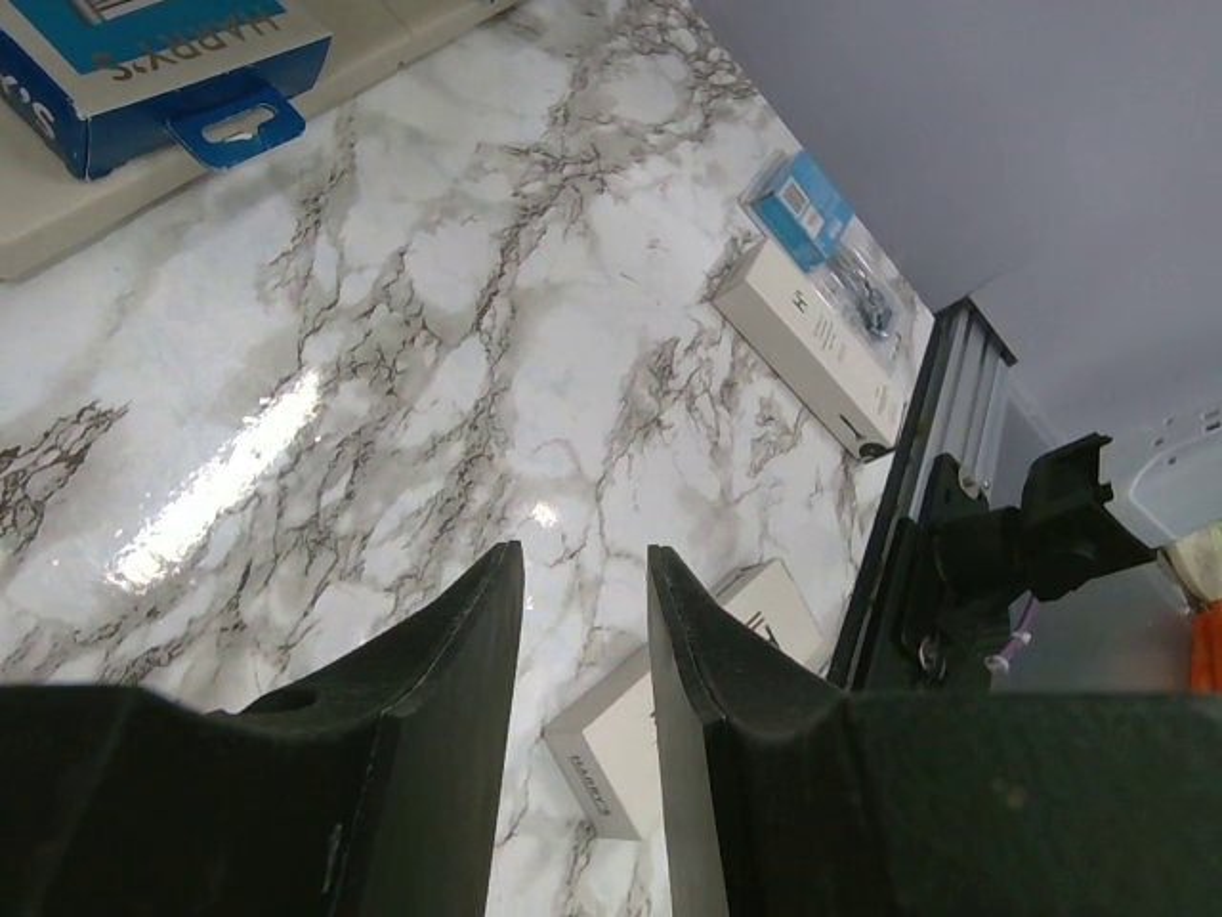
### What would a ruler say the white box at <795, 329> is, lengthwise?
~17.0 cm

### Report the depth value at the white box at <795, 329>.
~50.3 cm

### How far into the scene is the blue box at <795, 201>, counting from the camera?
~57.8 cm

